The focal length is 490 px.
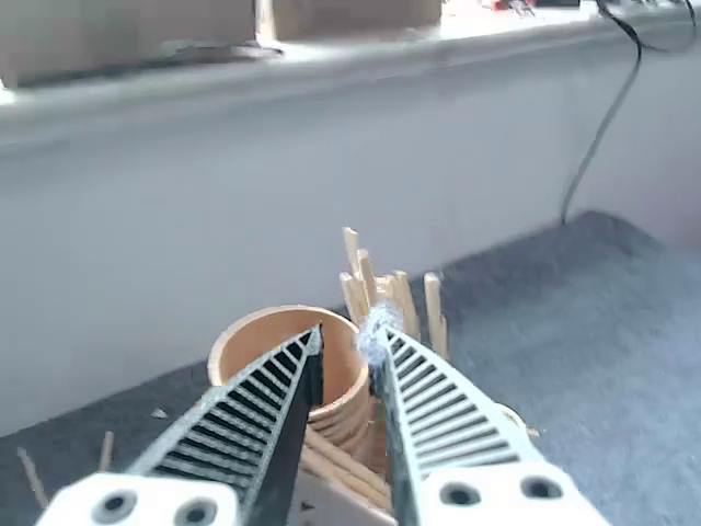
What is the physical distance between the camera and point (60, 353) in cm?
42.4

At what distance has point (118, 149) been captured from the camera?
1.229 ft

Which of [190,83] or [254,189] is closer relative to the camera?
[190,83]

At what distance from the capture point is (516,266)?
61.7 centimetres

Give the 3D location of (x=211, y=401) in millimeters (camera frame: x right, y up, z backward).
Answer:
(-28, -28, -101)

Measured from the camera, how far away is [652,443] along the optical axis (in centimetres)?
39.8

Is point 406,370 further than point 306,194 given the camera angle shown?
No

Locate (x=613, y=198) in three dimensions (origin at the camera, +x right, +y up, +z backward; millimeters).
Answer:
(400, 97, -753)

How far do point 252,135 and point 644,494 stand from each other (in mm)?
413

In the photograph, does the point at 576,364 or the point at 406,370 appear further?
the point at 576,364

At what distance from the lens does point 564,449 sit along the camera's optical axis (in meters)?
0.40

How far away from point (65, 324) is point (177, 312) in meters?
0.09

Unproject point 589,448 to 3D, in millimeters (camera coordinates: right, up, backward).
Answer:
(192, -148, -397)

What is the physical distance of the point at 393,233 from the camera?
560 millimetres

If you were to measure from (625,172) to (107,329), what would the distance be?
0.72 meters

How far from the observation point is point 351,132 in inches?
18.57

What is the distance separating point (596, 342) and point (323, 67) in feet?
1.22

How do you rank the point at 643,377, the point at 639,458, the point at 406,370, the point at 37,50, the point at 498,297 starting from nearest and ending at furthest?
the point at 406,370, the point at 37,50, the point at 639,458, the point at 643,377, the point at 498,297

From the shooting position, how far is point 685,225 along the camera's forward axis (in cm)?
90.8

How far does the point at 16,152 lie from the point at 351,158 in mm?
273

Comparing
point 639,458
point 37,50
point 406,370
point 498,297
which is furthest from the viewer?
point 498,297

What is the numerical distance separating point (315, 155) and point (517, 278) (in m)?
0.29

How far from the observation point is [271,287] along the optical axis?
50.5 cm
